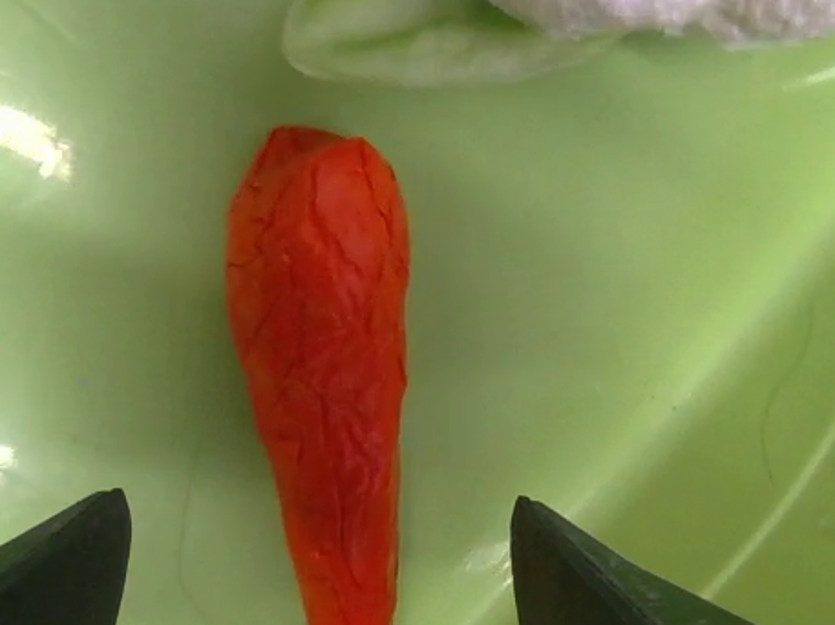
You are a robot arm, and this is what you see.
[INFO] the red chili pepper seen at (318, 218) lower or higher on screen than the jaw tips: Higher.
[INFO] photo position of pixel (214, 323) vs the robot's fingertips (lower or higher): Higher.
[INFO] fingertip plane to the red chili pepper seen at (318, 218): 37mm.
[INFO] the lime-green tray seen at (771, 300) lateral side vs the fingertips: Right.
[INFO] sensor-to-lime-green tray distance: 209mm.
